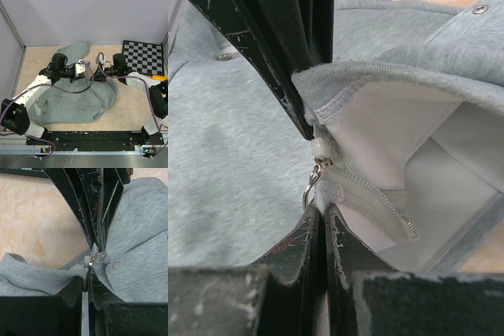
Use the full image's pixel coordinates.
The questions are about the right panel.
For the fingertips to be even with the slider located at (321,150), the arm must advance 1.2 centimetres.
